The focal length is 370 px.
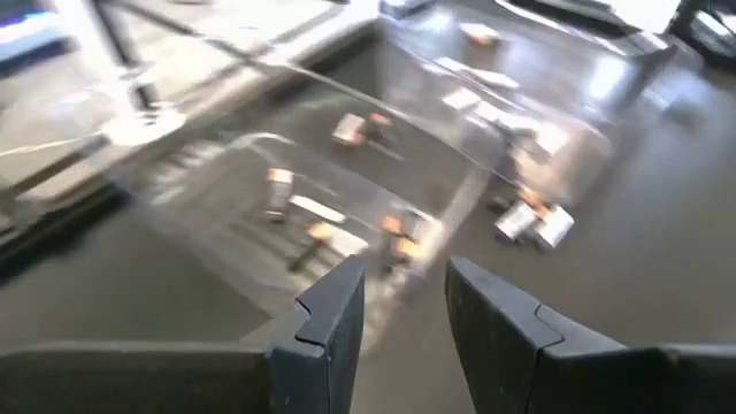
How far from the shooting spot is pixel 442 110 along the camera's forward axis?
17.14 inches

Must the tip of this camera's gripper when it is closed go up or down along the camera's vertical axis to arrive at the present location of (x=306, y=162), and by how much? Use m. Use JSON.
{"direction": "up", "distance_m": 0.066}

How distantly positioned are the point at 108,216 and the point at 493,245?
13.10 inches

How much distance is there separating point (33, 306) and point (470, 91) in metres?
0.47

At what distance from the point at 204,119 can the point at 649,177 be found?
1.505ft

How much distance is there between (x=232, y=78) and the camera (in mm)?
406

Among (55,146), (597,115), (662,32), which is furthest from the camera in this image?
(662,32)

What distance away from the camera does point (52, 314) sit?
263 mm

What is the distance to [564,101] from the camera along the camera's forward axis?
18.10 inches

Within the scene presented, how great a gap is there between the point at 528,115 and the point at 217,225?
36.1 centimetres

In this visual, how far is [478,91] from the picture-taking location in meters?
0.46

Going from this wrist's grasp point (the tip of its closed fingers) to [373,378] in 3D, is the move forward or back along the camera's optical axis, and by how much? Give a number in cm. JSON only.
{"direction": "forward", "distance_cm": 13.4}

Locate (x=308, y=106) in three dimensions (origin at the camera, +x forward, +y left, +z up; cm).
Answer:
(43.0, 7.2, 12.0)

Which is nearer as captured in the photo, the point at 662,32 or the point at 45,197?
the point at 45,197

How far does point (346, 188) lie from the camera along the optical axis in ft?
1.15

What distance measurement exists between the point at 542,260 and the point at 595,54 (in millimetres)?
405

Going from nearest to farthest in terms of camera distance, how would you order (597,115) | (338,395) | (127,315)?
(338,395) → (127,315) → (597,115)

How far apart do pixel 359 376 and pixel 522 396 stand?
0.20 metres

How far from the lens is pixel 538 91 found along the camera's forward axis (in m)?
0.47

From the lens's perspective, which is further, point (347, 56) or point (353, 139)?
point (347, 56)

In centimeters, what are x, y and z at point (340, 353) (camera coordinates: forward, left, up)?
(7.0, 0.6, -2.7)

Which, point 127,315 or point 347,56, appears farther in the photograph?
point 347,56

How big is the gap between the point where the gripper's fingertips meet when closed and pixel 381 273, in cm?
18.7

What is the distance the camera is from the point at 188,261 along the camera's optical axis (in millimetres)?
294

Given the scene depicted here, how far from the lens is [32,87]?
0.42m

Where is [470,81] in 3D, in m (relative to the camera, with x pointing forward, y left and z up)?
(0.477, -0.128, 0.166)

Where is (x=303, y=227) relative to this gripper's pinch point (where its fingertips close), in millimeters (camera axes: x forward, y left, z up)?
(209, 68, 5)
